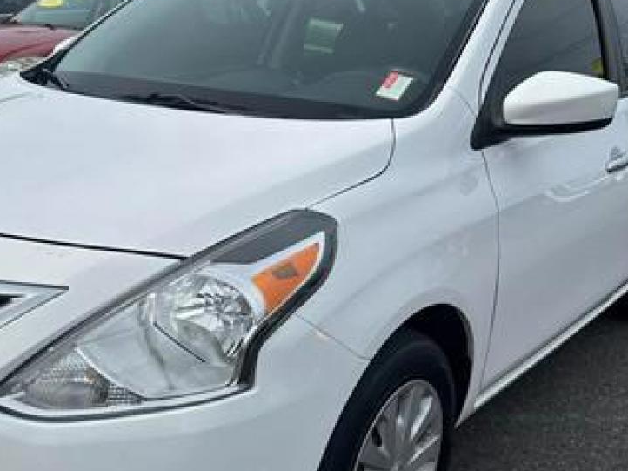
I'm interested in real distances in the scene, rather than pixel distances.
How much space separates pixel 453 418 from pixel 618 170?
1.30m

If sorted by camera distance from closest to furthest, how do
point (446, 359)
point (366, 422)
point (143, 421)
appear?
point (143, 421) < point (366, 422) < point (446, 359)

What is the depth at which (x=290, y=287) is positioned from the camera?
193cm

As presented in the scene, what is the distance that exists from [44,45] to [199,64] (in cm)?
537

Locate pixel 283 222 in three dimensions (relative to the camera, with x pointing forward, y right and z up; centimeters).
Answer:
(205, -7, 3)

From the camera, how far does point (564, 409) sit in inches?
144

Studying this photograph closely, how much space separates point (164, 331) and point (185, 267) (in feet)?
0.45

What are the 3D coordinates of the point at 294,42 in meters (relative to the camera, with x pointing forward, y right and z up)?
(3.05, -0.06, 0.61)

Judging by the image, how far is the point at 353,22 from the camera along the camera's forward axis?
306 cm

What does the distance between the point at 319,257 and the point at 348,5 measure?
54.5 inches

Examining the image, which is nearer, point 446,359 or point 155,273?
point 155,273

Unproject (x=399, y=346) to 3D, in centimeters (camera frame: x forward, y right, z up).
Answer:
(225, 20, -26)

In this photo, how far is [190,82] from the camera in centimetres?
294

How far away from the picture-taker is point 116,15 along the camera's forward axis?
142 inches

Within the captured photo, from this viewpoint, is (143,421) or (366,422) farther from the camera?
(366,422)

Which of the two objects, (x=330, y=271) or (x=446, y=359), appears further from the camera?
(x=446, y=359)

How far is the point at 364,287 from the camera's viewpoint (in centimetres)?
208

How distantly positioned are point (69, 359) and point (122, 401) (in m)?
0.13

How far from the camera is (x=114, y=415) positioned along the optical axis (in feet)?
5.73

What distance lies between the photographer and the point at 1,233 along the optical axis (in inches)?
76.1

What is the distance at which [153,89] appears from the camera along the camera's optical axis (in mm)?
2904

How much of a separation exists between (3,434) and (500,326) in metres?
1.53

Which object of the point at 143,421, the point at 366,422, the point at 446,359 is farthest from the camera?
the point at 446,359
